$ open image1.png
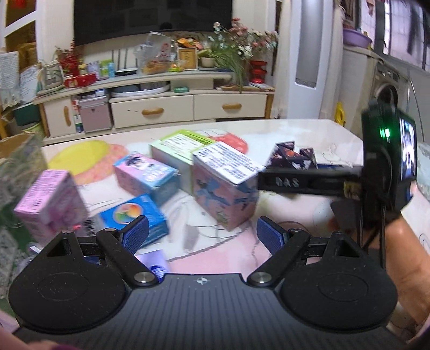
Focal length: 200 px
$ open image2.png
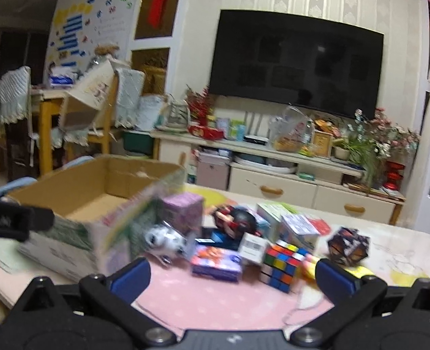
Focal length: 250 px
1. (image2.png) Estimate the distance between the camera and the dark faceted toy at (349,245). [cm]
38.0
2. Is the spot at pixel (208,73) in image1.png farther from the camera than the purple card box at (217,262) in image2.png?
yes
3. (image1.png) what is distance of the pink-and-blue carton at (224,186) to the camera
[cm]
23.2
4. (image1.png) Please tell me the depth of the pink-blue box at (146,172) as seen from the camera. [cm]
28.9
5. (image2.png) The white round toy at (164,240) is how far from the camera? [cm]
36.0
